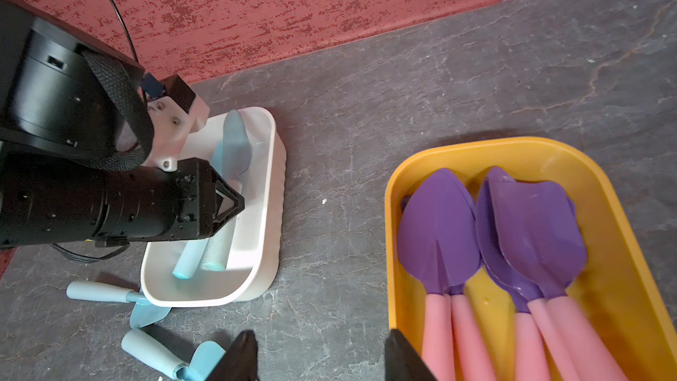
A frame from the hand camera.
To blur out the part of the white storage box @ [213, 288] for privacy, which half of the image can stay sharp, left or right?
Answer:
right
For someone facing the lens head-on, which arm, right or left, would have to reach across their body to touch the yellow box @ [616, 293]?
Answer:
right
